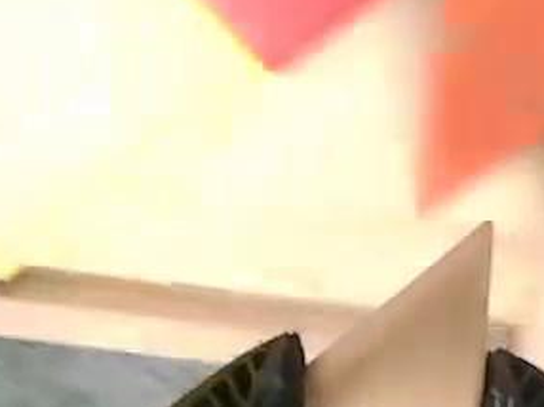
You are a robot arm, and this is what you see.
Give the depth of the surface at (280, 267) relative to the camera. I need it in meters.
0.172 m.
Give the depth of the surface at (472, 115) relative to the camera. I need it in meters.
0.144 m.
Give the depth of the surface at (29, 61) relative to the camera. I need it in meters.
0.158 m.
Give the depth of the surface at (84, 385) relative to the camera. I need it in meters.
0.197 m.
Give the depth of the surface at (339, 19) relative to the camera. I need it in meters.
0.140 m.
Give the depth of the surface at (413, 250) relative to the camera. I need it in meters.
0.165 m.
